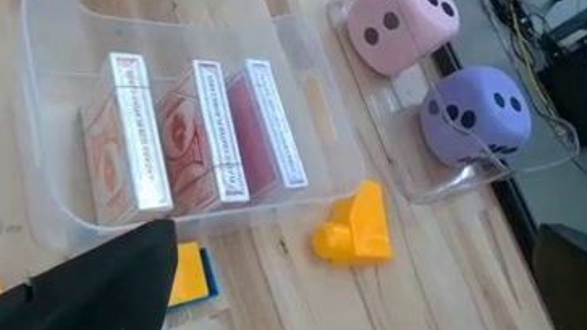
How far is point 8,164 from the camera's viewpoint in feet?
1.003

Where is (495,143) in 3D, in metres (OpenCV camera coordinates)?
(0.191, -0.021, 0.491)

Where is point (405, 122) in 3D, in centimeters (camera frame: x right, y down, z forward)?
(11.4, -4.4, 53.7)

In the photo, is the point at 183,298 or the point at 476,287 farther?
the point at 476,287

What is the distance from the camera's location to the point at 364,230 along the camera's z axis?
402 millimetres

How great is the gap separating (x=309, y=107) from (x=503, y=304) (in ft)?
0.900

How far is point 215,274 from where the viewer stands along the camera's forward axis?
35.3cm

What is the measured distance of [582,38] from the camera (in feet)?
9.475

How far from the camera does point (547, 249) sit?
10.2cm

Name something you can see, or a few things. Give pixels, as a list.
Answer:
- clear box (502,167)

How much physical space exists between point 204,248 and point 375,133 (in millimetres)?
237

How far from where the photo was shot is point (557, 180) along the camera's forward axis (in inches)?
95.79

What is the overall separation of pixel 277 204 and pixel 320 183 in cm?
9.9

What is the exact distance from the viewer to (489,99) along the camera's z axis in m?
0.489

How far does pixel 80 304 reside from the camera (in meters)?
0.072

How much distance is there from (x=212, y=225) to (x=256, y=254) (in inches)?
1.87

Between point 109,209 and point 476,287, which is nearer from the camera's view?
point 109,209

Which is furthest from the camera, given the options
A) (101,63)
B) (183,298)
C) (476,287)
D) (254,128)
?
(476,287)
